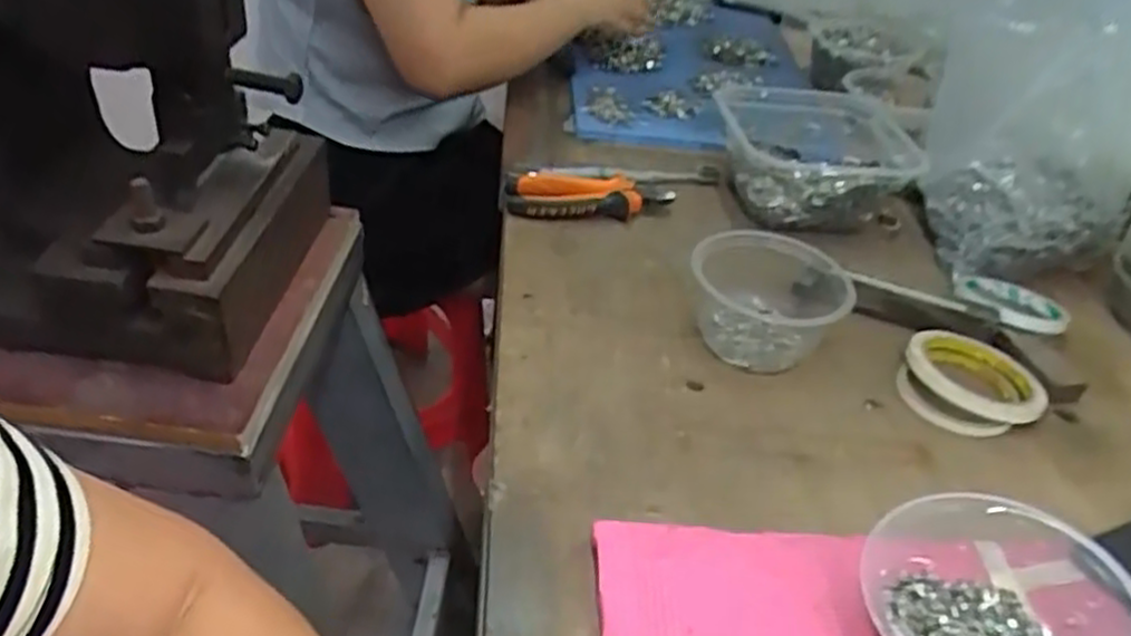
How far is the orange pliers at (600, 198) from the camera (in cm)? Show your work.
Edges: (505, 193), (675, 196)
True size across the view ≈ 15.5 cm
Size in the image = √((675 − 505)² + (196 − 193)²) = 170 px
Focal length ≈ 830 px
Depth = focal length × true size ÷ size in the image = 830 × 15.5 ÷ 170 = 75.7 cm
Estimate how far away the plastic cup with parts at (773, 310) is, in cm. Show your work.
Edges: (696, 300), (857, 300)
True size across the view ≈ 12.2 cm
Size in the image = 857 − 696 = 161 px
Depth = focal length × true size ÷ size in the image = 830 × 12.2 ÷ 161 = 62.9 cm
